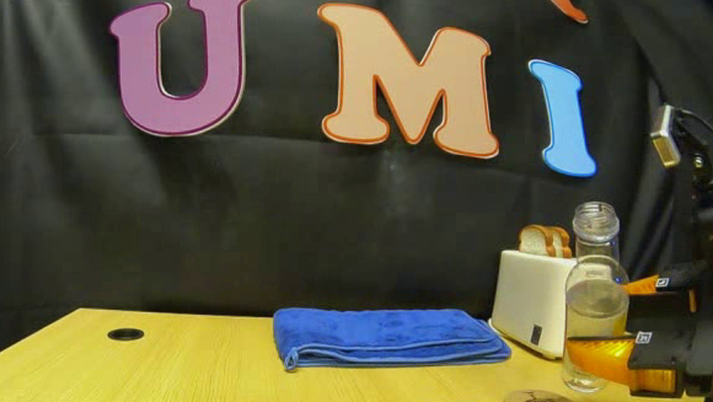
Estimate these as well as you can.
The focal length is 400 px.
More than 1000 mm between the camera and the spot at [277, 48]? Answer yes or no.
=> No
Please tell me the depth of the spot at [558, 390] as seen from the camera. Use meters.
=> Around 0.392 m
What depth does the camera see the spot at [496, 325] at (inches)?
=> Around 26.9 in
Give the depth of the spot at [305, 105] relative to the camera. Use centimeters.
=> Around 63.9 cm
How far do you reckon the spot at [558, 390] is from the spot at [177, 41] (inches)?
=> Around 31.7 in
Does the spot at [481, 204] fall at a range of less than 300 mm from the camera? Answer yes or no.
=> No
